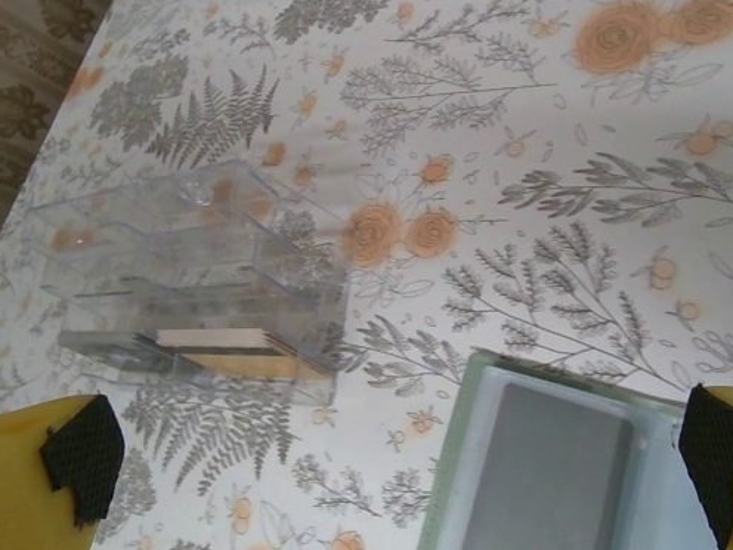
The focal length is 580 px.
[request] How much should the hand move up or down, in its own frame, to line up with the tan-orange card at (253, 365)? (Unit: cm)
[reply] It's 14.7 centimetres down.
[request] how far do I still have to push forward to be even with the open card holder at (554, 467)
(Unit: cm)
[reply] Looks like 9.1 centimetres.
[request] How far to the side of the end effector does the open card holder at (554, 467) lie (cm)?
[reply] Should be 6.3 centimetres to the right.
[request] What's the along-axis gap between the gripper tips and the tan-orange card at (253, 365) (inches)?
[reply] The tan-orange card at (253, 365) is 7.1 inches ahead.
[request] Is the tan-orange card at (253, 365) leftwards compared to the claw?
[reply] Yes
